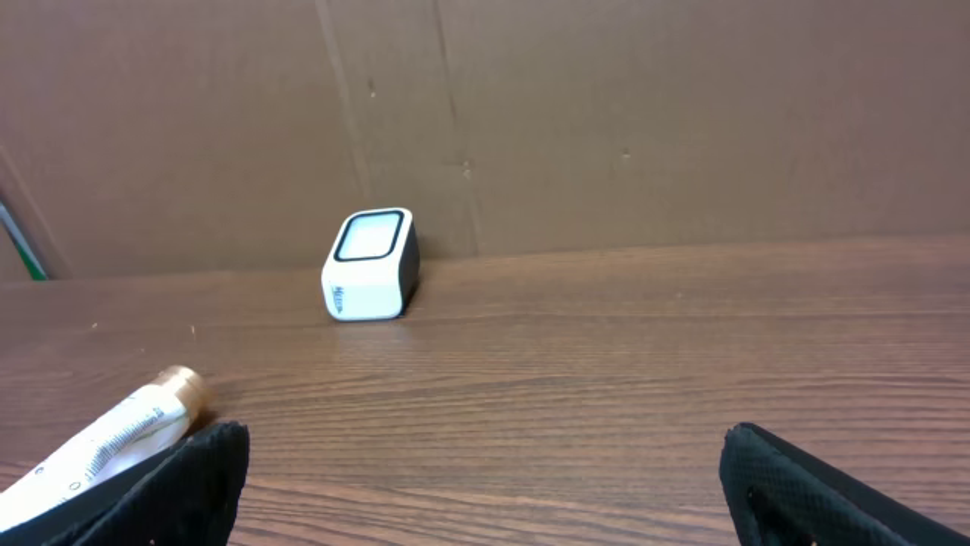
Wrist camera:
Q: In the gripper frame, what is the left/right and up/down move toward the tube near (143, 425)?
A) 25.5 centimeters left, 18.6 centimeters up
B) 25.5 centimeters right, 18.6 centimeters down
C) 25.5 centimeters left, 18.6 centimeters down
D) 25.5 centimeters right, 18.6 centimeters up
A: C
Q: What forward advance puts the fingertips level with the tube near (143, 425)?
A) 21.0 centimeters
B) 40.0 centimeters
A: A
